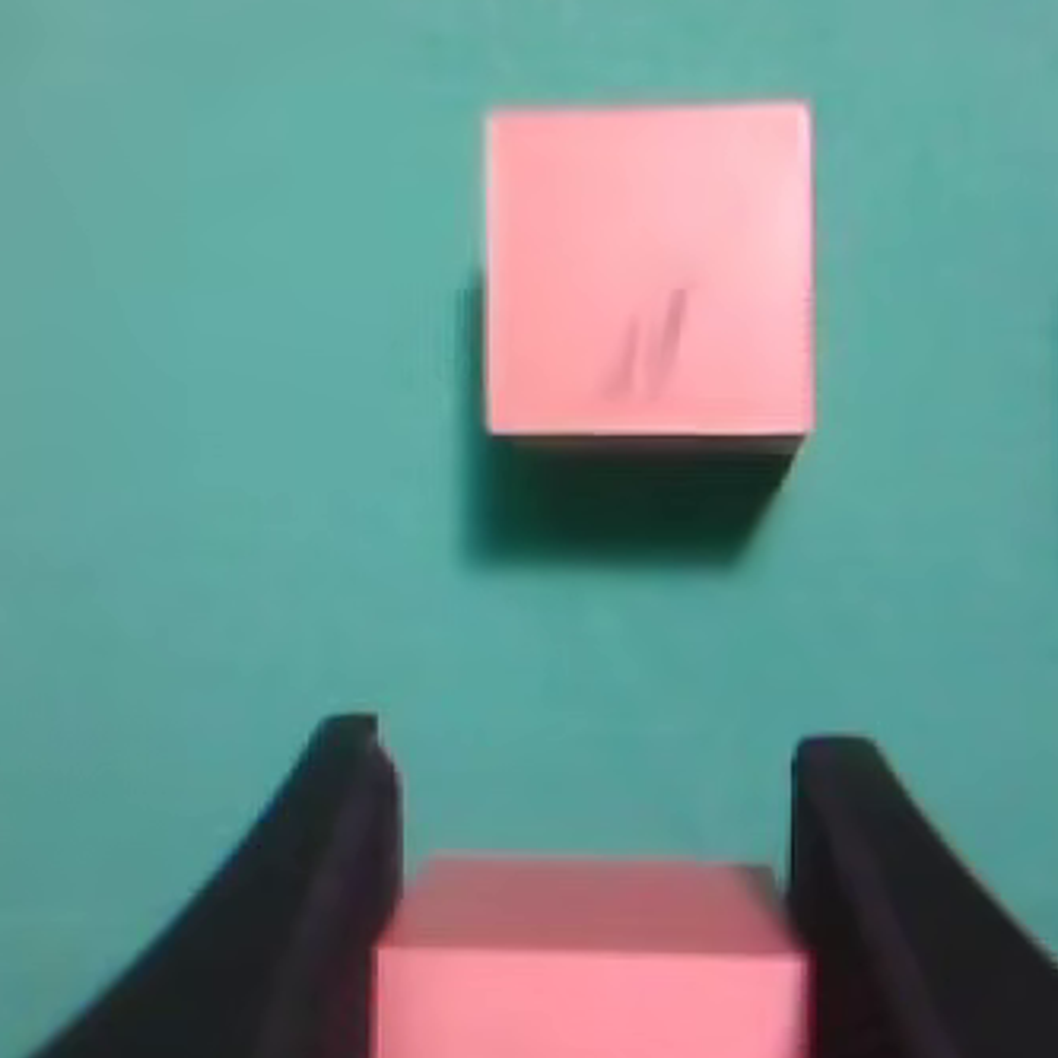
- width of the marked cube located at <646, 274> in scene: 31 mm
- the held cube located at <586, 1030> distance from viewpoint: 103 mm
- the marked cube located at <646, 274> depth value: 145 mm
